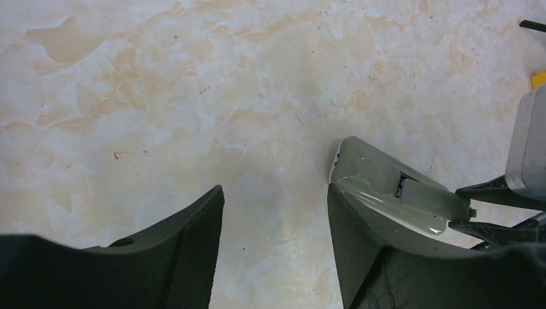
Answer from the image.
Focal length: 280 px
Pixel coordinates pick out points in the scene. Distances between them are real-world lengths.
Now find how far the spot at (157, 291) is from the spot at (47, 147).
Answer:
approx. 6.3 inches
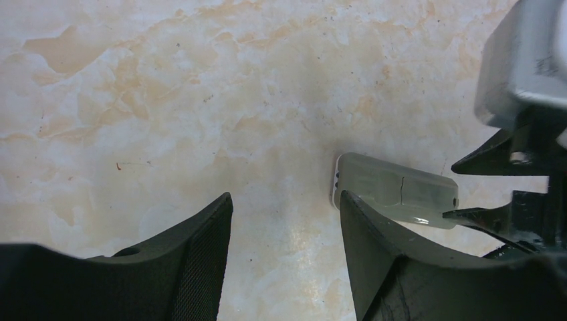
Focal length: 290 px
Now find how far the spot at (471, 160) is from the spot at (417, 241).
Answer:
approx. 6.6 inches
